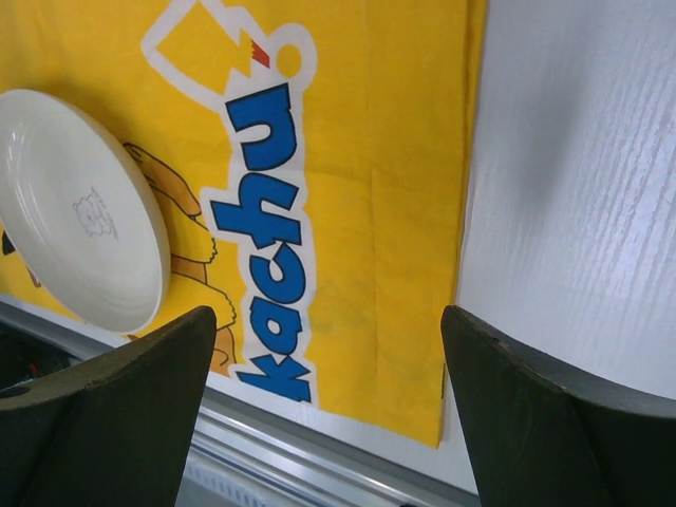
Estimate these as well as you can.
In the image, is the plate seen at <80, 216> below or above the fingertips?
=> above
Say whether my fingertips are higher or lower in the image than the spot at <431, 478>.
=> higher
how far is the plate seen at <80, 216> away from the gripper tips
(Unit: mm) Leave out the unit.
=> 295
